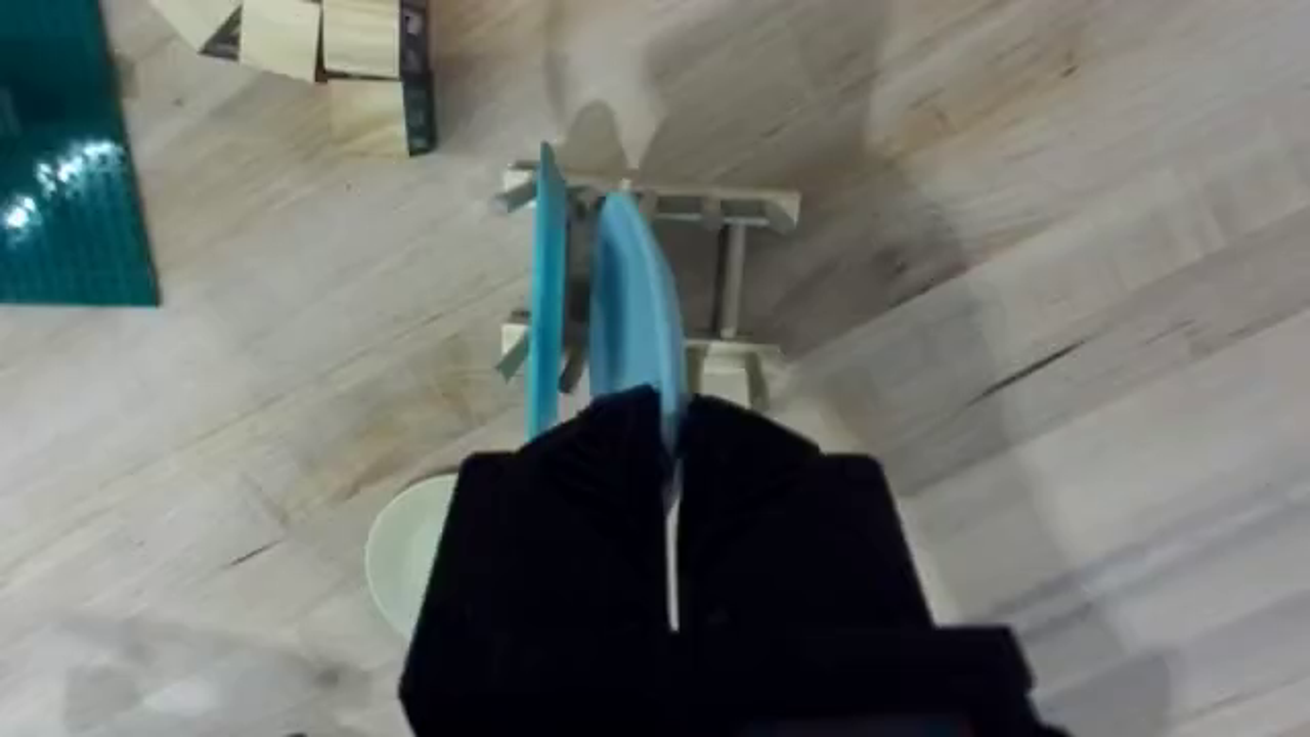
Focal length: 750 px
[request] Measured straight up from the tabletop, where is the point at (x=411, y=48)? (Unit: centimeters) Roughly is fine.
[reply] 2
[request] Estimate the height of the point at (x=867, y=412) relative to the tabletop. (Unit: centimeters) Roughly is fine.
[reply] 0
